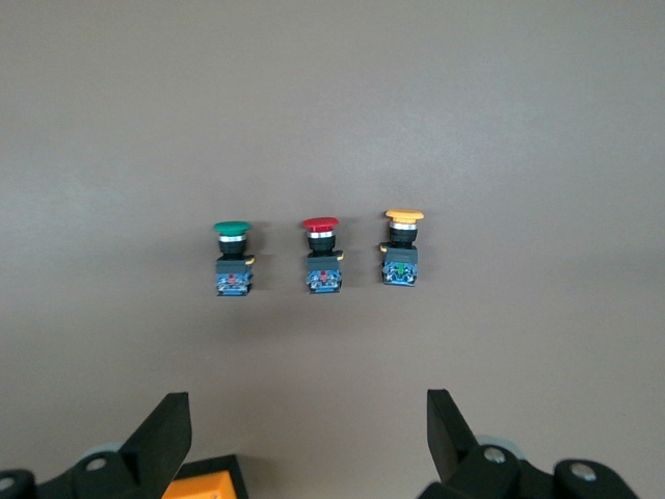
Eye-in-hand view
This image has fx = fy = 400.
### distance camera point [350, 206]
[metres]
Point [350, 206] sits about 0.441 m away.

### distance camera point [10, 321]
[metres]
Point [10, 321] sits about 0.480 m away.

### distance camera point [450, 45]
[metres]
Point [450, 45] sits about 0.409 m away.

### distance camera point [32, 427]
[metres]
Point [32, 427] sits about 0.499 m away.

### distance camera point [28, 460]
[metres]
Point [28, 460] sits about 0.506 m away.

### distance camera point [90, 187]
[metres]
Point [90, 187] sits about 0.452 m away.

